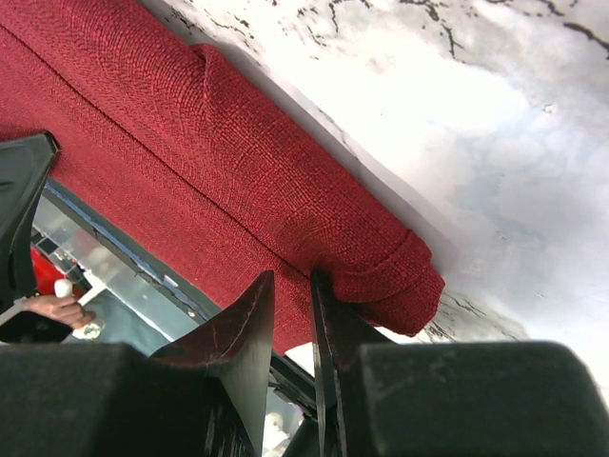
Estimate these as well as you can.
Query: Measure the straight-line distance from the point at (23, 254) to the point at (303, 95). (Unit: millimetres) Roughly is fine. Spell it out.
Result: two hundred fifty-seven millimetres
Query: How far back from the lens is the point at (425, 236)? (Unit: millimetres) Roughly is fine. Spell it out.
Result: one hundred three millimetres
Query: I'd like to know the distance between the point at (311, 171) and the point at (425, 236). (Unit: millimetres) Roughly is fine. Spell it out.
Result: thirty-six millimetres
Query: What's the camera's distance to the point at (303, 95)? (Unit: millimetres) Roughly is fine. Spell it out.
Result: ninety-two millimetres
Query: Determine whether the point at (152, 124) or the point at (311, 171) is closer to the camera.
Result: the point at (311, 171)
